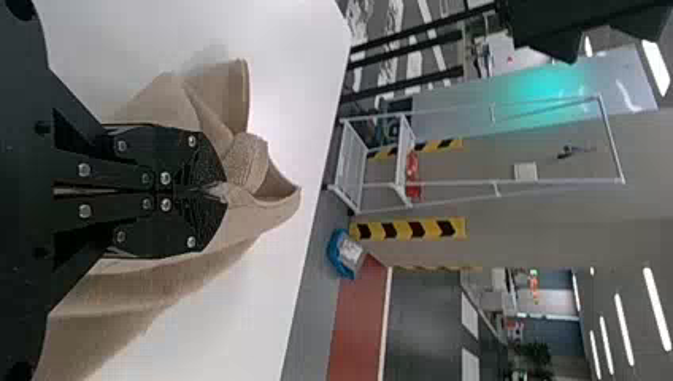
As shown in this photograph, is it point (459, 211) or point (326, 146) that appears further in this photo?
point (459, 211)

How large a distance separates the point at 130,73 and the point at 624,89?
269.0 centimetres

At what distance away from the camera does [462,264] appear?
2.634m

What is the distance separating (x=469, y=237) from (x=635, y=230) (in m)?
0.837

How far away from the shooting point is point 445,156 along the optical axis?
2405 millimetres

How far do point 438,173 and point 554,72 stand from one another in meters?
1.084

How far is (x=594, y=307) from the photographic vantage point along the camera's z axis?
29.999ft

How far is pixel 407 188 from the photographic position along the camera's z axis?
7.144 ft

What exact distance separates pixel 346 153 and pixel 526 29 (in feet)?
4.152

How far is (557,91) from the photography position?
2301mm

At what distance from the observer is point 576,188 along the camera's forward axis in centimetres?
183.3

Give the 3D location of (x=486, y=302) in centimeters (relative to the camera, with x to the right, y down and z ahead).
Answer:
(329.4, 258.1, 780.5)

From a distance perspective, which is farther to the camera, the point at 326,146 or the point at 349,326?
the point at 349,326

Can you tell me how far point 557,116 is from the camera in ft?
7.155

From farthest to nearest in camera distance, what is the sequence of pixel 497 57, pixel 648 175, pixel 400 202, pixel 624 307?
pixel 497 57 → pixel 624 307 → pixel 400 202 → pixel 648 175

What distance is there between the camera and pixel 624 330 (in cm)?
651.3

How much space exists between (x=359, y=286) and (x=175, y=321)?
2.304m

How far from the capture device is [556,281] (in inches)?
495.15

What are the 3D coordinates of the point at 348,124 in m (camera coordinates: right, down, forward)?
(0.047, -0.457, 2.447)

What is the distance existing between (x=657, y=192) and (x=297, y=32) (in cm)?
201.9

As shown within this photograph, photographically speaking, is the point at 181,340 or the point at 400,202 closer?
the point at 181,340

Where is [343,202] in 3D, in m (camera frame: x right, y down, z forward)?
(0.013, 0.094, 2.447)

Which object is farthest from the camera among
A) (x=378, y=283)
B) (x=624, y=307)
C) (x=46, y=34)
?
(x=624, y=307)
